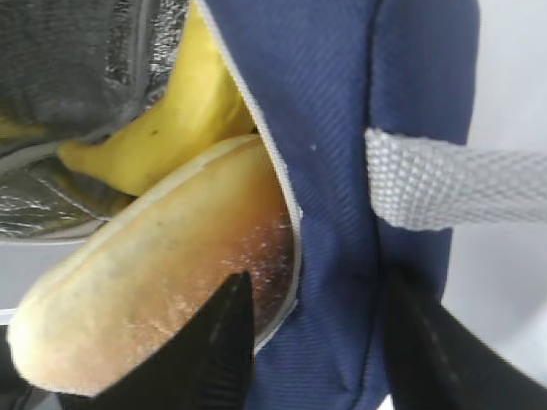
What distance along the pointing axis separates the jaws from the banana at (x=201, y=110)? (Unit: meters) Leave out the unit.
0.085

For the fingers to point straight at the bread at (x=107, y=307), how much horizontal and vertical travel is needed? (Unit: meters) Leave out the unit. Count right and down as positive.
-0.065, 0.020

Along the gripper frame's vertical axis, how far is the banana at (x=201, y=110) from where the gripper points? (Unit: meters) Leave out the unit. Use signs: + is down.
-0.028

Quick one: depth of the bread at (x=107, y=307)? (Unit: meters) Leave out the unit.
0.153

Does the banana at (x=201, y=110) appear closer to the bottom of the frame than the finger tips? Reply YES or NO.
NO

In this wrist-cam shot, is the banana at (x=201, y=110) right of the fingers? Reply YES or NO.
NO

